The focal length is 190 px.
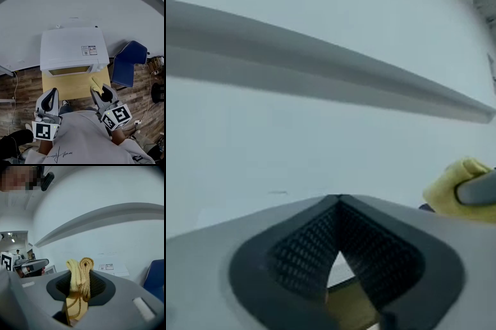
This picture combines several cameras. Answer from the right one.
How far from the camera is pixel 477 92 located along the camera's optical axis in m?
1.40

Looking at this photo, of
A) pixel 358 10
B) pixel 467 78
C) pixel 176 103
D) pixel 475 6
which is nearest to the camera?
pixel 176 103

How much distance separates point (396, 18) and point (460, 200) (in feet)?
3.14

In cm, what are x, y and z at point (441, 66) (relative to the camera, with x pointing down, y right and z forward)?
(-57.4, 70.8, 99.9)

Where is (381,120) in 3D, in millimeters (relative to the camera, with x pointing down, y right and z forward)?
(-211, 252, 921)

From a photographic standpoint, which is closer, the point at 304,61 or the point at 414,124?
the point at 304,61

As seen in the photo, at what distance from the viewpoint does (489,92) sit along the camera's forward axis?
1.65 m

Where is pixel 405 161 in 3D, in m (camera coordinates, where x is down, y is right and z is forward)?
(-0.006, 0.413, 1.051)

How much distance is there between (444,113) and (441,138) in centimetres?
20.8

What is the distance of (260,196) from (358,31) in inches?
27.64

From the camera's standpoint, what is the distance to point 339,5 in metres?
0.55

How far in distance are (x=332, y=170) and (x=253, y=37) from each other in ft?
1.88

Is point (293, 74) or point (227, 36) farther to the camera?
point (293, 74)

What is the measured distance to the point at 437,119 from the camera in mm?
1246

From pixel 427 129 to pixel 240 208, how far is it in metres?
1.13

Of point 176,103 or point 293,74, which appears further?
point 293,74

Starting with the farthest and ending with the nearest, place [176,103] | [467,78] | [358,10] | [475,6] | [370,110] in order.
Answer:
1. [475,6]
2. [467,78]
3. [370,110]
4. [358,10]
5. [176,103]

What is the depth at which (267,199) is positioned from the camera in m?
0.66

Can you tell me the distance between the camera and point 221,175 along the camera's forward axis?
1.857 feet

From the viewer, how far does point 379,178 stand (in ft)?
3.09

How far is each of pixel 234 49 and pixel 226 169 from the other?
397 millimetres

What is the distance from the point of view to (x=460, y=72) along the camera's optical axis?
1.18 meters

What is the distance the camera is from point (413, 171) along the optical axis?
110.1 cm
